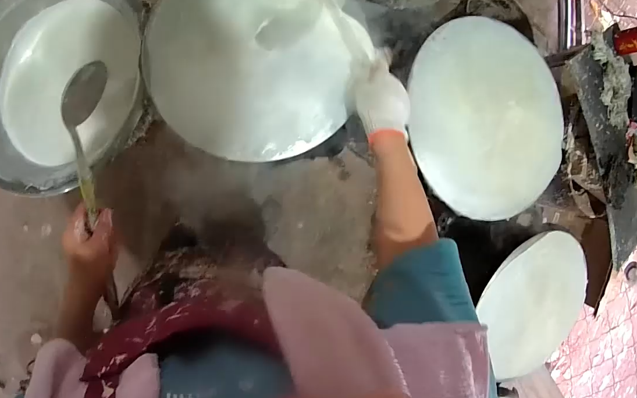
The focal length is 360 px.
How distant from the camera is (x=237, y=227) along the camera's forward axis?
1278 mm

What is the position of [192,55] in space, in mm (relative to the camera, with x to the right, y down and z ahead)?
(-198, -233, 519)

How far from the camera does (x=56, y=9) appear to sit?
2.041 ft

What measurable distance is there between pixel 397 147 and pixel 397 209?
9.0 cm

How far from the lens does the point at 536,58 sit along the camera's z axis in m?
0.616

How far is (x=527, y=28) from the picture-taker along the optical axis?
3.484 ft

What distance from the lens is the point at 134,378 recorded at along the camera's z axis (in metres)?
0.210

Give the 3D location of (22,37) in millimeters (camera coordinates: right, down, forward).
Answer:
(-748, -424, 618)

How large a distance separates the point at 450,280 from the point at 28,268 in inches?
70.84

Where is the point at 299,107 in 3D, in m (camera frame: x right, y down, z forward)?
(-0.030, -0.149, 0.570)

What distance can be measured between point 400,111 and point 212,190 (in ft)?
3.004

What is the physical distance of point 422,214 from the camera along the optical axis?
1.517 feet

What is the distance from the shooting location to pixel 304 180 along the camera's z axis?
1.356 meters

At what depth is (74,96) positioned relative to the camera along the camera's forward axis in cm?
35.8

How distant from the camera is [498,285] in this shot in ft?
2.231

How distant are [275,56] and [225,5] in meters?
0.125

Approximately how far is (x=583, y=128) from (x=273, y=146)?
2.860 ft

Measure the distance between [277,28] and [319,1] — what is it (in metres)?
0.089
